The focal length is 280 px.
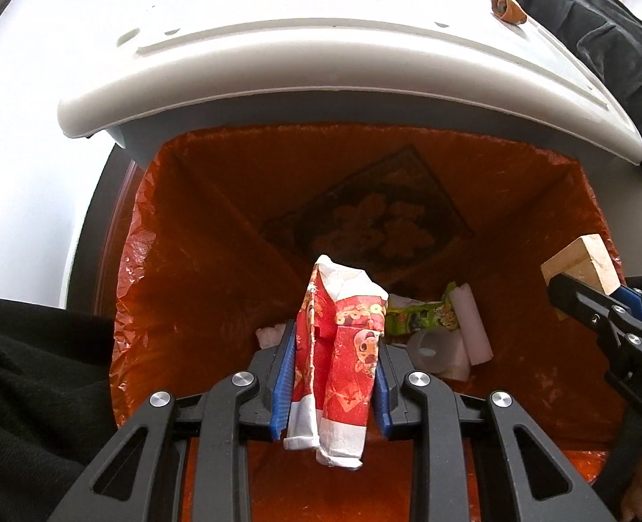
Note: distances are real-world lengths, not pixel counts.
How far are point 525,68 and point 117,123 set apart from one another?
1.001 ft

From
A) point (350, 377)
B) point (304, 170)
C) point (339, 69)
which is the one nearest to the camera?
point (350, 377)

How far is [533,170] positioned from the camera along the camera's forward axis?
7.00 inches

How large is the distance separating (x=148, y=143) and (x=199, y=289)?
122 millimetres

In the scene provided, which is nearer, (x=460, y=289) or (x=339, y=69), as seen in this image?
(x=339, y=69)

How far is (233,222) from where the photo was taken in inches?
8.67

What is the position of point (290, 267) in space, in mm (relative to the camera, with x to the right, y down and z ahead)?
(-33, 7, 299)

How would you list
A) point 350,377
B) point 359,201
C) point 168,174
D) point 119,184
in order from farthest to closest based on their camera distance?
point 119,184
point 359,201
point 168,174
point 350,377

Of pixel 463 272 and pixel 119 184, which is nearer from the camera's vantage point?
pixel 463 272

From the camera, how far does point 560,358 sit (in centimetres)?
18.8

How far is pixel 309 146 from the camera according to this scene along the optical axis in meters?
0.17

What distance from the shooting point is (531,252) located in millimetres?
237

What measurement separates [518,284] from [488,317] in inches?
3.14

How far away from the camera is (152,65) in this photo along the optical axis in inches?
4.31

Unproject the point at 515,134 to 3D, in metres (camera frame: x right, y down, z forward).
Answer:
(0.148, -0.097, 0.157)

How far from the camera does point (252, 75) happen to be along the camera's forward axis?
0.12 m

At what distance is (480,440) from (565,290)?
9.8 centimetres

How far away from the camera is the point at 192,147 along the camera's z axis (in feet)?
0.52

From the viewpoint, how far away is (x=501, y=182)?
196 mm

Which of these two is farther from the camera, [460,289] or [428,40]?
[460,289]

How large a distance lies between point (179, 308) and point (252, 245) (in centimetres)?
10.7

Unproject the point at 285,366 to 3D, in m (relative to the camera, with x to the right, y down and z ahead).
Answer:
(-0.012, 0.036, 0.088)

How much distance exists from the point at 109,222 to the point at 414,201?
22.76 inches
